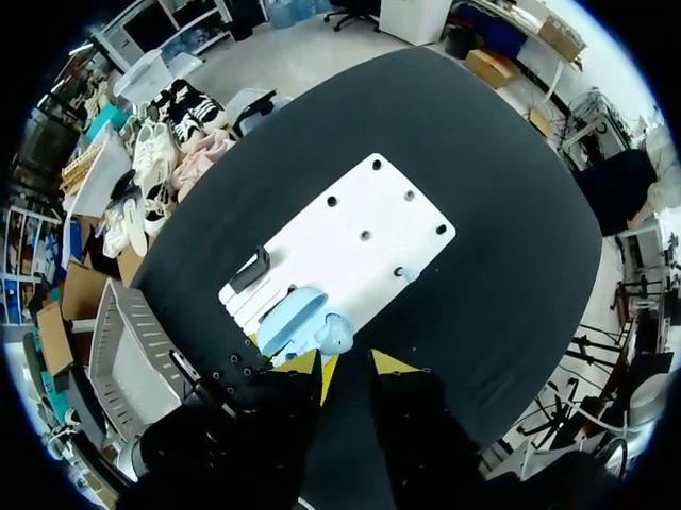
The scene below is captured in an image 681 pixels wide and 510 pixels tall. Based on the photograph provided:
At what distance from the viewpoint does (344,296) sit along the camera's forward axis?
270 millimetres

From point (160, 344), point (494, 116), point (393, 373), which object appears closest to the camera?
point (393, 373)

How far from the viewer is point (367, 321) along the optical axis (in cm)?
26.8

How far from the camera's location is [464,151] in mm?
291

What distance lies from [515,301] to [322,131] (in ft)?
1.304

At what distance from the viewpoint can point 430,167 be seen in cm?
28.9

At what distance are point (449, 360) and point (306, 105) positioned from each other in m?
0.458

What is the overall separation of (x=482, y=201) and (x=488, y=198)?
16mm

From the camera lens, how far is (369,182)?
0.923 feet

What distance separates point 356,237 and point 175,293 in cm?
30.2

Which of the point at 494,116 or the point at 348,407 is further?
the point at 494,116

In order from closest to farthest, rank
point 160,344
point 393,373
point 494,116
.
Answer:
1. point 393,373
2. point 160,344
3. point 494,116

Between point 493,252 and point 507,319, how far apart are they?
0.105 metres

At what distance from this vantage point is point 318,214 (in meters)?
0.280

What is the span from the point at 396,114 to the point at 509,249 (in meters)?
0.280

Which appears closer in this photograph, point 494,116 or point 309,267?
point 309,267

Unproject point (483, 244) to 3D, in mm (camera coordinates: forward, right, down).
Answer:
(279, 199, -32)

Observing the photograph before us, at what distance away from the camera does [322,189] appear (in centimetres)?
29.1

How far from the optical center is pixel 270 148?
300 mm

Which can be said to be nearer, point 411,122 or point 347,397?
point 347,397

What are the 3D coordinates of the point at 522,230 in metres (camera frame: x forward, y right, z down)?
(0.279, 0.290, -0.060)

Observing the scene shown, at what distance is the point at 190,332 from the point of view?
28.1 cm

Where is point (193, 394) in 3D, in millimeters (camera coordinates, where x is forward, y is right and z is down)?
(107, -102, 86)
